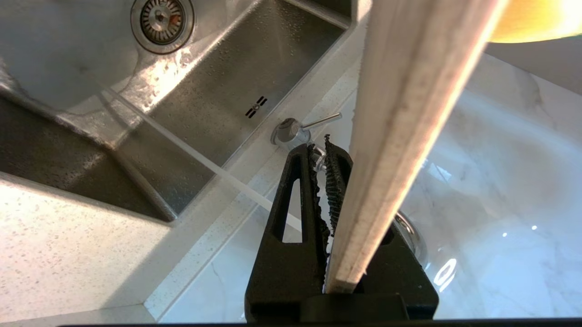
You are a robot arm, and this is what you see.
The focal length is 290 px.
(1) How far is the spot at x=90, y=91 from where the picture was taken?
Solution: The picture puts the spot at x=90, y=91 at a depth of 0.471 meters.
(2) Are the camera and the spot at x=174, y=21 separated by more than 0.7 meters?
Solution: no
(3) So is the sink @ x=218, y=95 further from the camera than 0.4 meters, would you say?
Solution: yes
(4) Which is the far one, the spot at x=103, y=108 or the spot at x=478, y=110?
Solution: Checking the spot at x=103, y=108 against the spot at x=478, y=110, the farther from the camera turns out to be the spot at x=478, y=110.
